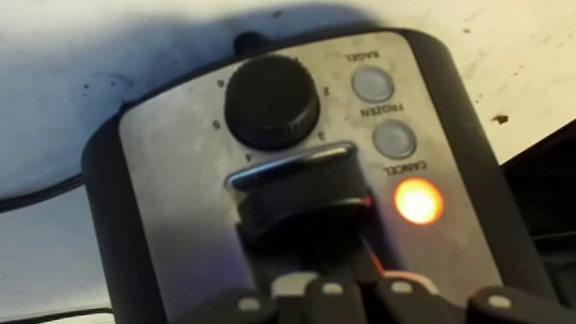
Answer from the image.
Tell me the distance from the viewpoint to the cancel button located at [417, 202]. 16.1 cm.
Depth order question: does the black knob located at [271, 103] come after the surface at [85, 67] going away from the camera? No.
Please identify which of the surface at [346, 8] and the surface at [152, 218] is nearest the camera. The surface at [152, 218].
